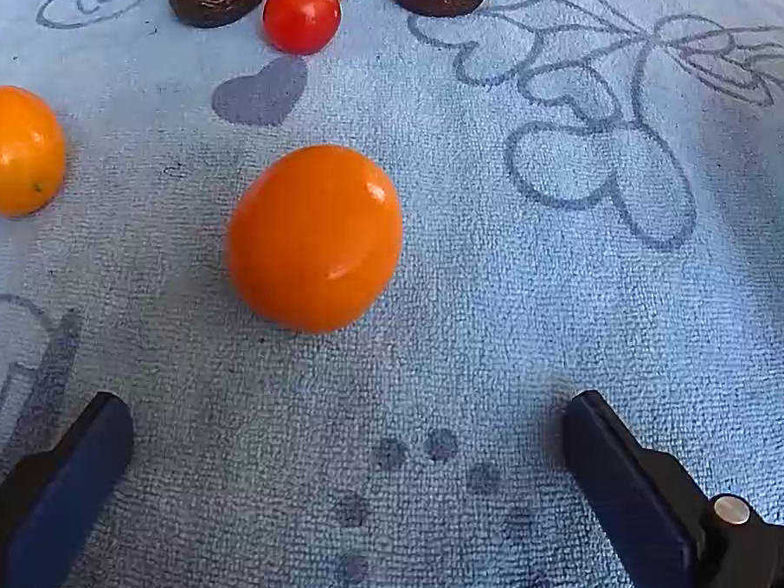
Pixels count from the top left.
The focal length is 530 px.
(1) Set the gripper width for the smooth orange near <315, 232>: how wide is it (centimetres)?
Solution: 3.6
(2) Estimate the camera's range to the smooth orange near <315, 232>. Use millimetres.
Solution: 104
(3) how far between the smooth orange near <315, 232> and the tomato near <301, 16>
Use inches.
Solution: 3.8
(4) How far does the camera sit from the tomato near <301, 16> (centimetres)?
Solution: 16.6
